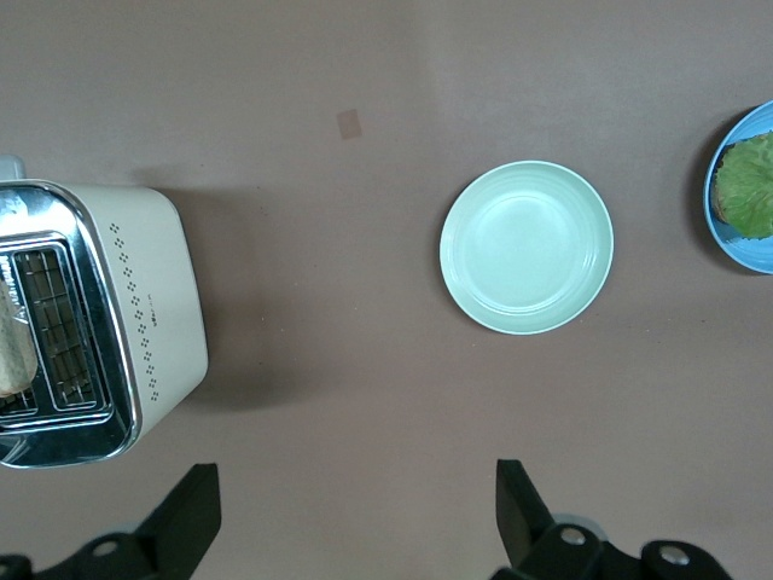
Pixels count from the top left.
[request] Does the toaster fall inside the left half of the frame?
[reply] yes
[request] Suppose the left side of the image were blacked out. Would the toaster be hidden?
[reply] yes
